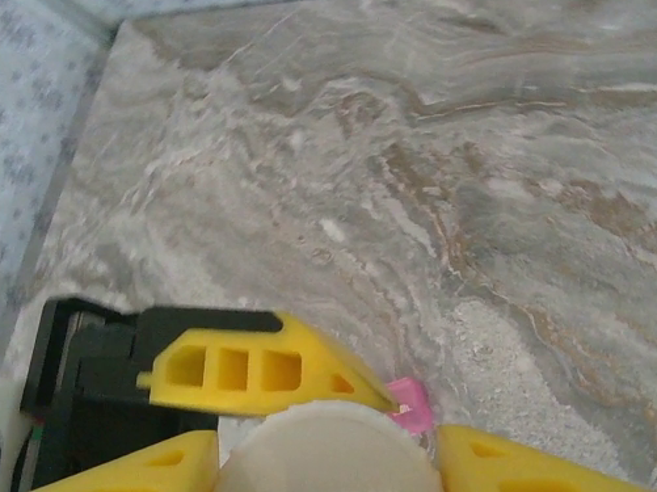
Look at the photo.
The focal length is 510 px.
Operator: Which is the more faraway one, the surface at (x=547, y=51) or the surface at (x=206, y=326)?
Robot: The surface at (x=547, y=51)
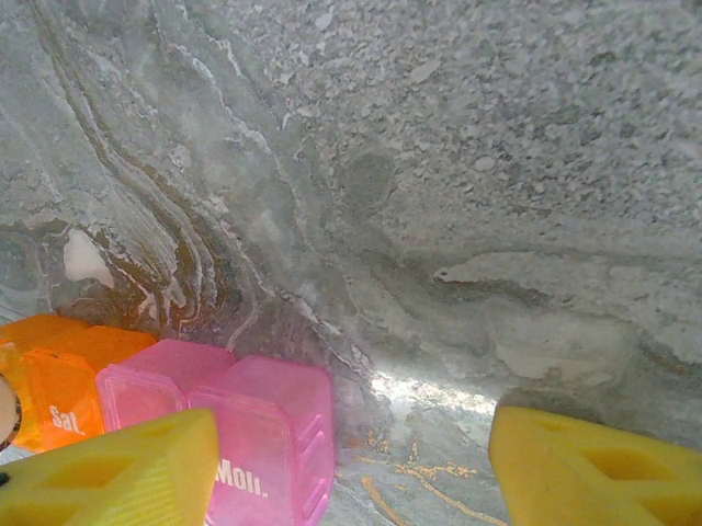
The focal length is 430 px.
Operator: Which is the more faraway one, the surface at (x=168, y=317) or the surface at (x=489, y=481)?
Robot: The surface at (x=168, y=317)
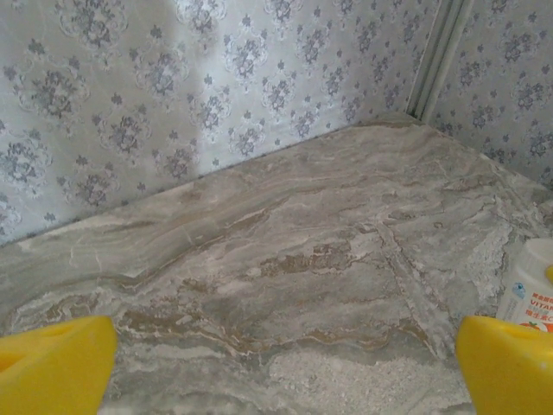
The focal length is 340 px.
Operator: Which is the more faraway one, the surface at (x=249, y=22) or the surface at (x=69, y=62)?
Robot: The surface at (x=249, y=22)
